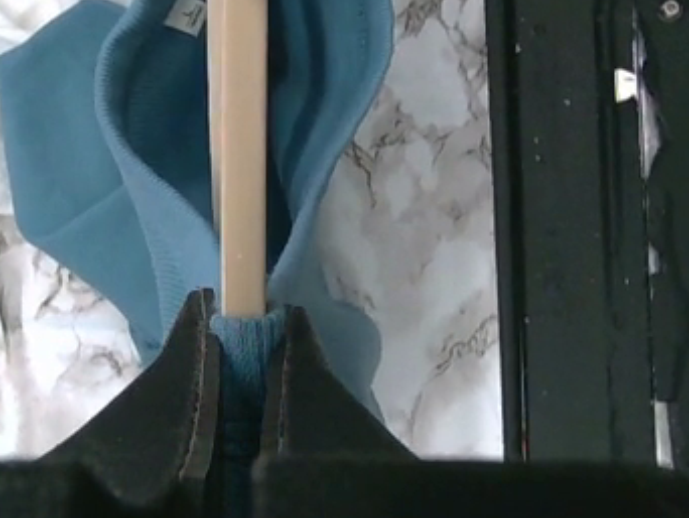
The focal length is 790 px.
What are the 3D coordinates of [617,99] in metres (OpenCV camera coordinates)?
(0.136, -0.080, 0.398)

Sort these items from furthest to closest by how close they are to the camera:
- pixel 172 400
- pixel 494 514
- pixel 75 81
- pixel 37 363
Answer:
pixel 37 363 > pixel 75 81 > pixel 172 400 > pixel 494 514

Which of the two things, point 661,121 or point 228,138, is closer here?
point 228,138

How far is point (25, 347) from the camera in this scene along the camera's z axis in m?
0.428

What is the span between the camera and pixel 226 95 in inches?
4.40

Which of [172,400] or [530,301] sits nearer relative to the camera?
[172,400]

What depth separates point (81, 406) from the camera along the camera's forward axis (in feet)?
1.392

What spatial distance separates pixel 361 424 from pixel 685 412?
1.134 feet

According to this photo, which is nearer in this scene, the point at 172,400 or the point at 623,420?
the point at 172,400

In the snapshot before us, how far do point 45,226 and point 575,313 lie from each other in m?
0.264

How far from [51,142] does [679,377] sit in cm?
32.6

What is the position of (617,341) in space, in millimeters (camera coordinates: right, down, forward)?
(133, 40, 395)

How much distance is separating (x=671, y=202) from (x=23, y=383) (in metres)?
0.352

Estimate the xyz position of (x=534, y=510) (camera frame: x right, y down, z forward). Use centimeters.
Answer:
(0.8, 1.1, 3.4)

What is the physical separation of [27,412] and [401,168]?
24.3cm

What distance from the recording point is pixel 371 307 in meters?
0.409

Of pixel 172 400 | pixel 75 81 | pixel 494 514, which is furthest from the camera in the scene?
pixel 75 81

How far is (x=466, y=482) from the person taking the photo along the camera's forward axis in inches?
1.36

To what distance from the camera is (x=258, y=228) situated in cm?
11.7

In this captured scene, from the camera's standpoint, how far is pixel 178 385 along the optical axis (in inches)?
3.95

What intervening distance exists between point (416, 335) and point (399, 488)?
1.227 feet

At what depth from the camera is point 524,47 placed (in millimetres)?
404

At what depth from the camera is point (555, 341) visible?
1.308ft
